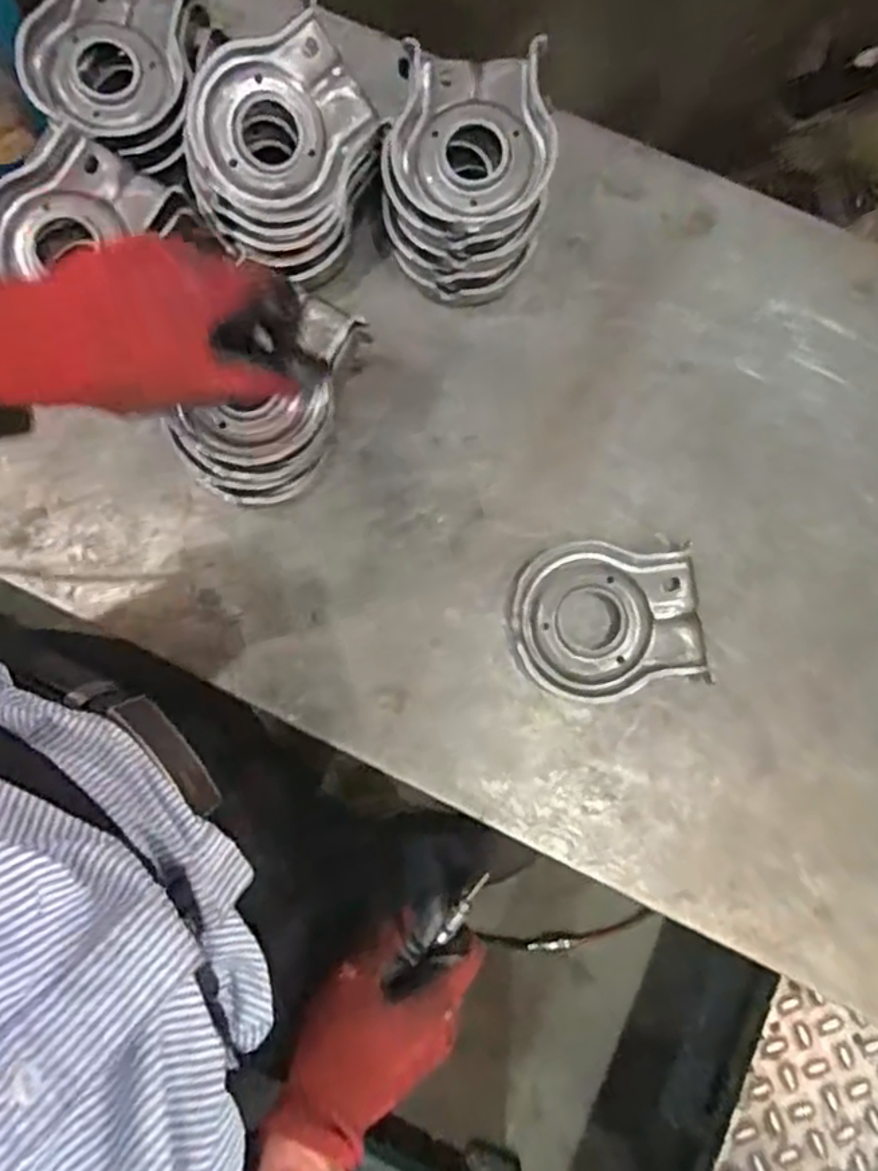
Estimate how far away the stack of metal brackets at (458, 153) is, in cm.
55.7
